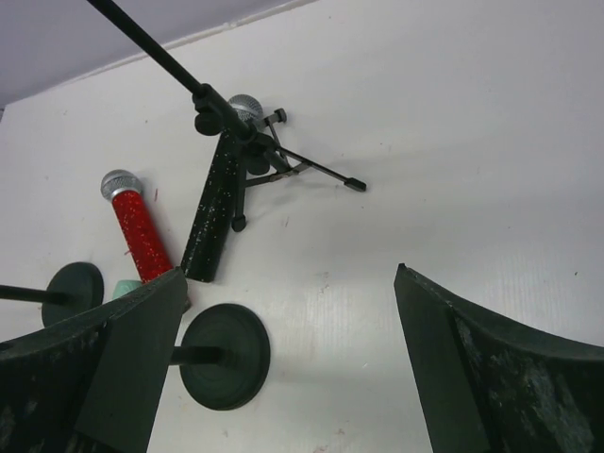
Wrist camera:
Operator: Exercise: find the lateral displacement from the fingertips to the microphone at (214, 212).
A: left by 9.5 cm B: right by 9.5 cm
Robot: A
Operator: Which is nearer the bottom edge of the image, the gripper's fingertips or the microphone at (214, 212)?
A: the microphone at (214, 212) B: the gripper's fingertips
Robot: B
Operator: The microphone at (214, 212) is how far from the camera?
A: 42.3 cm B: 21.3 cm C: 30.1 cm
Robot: A
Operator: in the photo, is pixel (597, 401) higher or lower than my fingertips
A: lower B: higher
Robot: A
